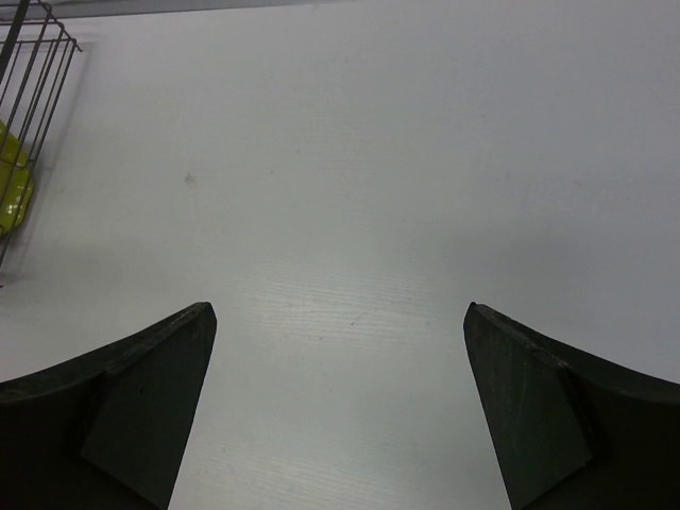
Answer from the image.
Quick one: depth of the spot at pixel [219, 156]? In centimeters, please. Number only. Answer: 51.2
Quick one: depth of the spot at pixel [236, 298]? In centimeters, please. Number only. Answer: 46.0
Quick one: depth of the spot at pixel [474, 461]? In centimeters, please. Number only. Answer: 36.9
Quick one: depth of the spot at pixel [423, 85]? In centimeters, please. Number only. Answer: 47.4
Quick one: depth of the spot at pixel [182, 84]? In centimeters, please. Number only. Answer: 55.4
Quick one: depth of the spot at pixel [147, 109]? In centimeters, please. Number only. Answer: 55.7
